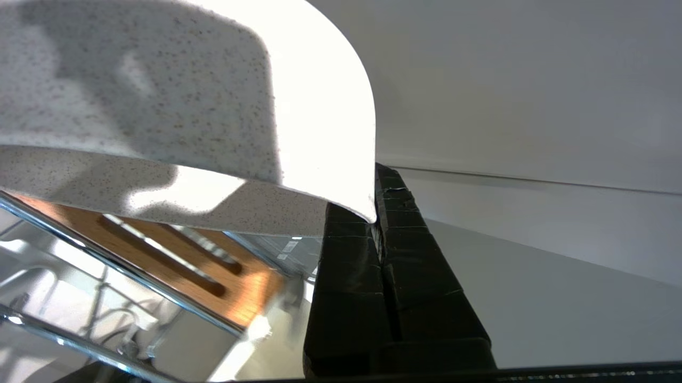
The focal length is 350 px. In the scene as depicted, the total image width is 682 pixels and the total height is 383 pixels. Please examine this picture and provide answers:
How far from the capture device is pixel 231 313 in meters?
0.227

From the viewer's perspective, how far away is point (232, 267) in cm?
22.7

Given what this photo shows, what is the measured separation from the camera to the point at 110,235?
0.638 ft

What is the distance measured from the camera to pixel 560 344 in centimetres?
18.8

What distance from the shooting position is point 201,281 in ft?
0.716

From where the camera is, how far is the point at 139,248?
0.201 metres

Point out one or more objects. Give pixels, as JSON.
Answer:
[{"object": "off-white speckled bowl", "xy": [212, 107]}]

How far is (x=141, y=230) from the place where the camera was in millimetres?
203

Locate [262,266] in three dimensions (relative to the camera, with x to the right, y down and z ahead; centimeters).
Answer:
(-5.1, 5.0, 23.6)

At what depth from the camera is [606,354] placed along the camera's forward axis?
17.2 centimetres

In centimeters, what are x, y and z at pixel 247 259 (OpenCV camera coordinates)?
(-6.0, 4.4, 23.1)
